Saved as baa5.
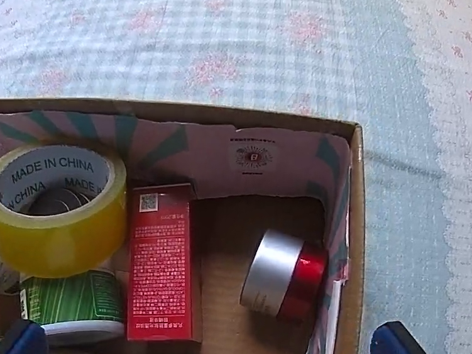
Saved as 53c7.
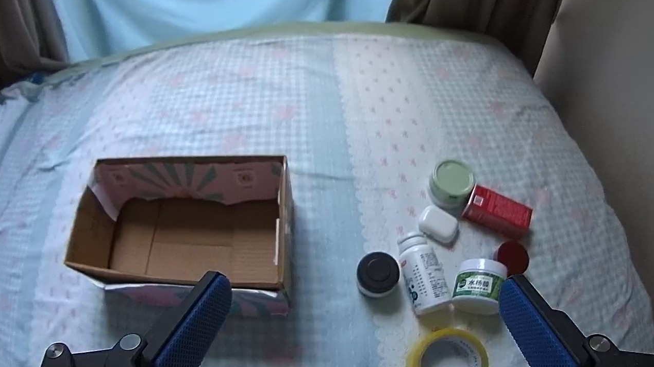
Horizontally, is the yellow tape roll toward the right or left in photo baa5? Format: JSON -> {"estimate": "left"}
